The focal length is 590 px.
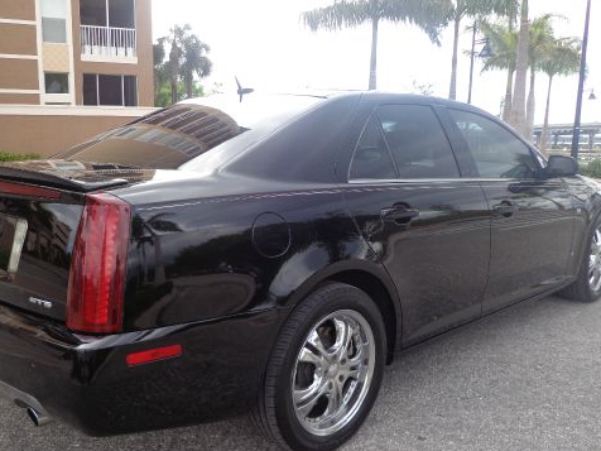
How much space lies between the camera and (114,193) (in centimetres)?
199

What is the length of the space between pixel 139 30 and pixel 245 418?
22.6 meters

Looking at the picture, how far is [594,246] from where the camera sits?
4.90 metres

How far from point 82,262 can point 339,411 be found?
1349 millimetres

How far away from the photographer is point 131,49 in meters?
23.1

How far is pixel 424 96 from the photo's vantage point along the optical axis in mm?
3437

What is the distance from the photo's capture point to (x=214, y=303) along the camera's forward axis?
2.11 meters

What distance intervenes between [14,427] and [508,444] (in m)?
2.24

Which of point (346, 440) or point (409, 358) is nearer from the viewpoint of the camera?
point (346, 440)

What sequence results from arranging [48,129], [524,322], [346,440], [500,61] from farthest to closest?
[500,61]
[48,129]
[524,322]
[346,440]

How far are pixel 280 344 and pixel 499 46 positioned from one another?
3656 cm

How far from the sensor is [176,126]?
294 centimetres

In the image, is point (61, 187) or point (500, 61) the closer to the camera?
point (61, 187)

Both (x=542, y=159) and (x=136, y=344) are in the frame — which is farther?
(x=542, y=159)

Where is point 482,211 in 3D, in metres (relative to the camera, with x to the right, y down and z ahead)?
(1.02, -0.08, 3.38)

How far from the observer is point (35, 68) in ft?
69.4

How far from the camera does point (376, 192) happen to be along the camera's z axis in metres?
2.78

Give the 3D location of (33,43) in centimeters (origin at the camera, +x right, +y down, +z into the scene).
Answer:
(-968, -659, 2100)

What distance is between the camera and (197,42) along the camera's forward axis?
2131 inches

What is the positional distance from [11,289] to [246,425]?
4.10ft

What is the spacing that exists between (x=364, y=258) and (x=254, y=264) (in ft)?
1.95

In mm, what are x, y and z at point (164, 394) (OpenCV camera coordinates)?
(-475, 592, 2055)

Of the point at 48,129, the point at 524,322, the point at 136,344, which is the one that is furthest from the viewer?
the point at 48,129
